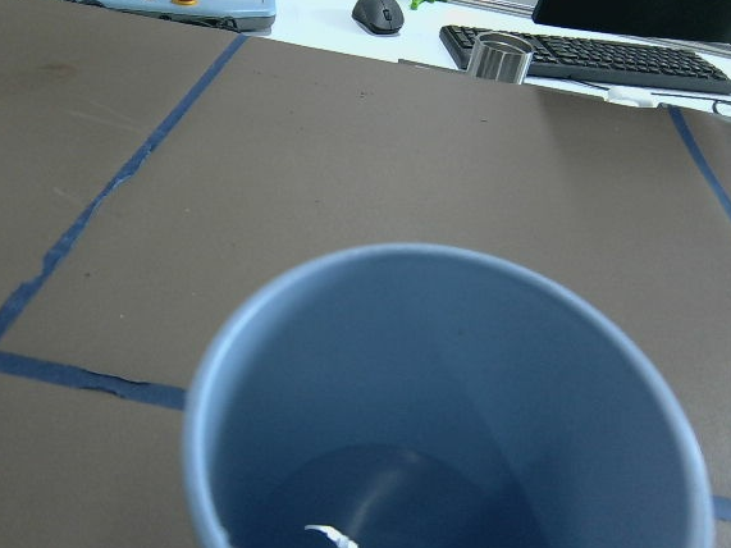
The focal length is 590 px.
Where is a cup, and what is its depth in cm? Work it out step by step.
Pixel: (502, 55)
Opposite edges: (471, 51), (531, 62)
Size in the image = √((531 − 471)² + (62 − 51)²) = 61 px
Physical size ≈ 5.7 cm
Depth = focal length × physical size / size in the image = 590 × 5.7 / 61 = 55.1 cm
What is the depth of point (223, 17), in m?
0.803
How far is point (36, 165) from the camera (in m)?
0.350
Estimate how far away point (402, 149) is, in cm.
42.6
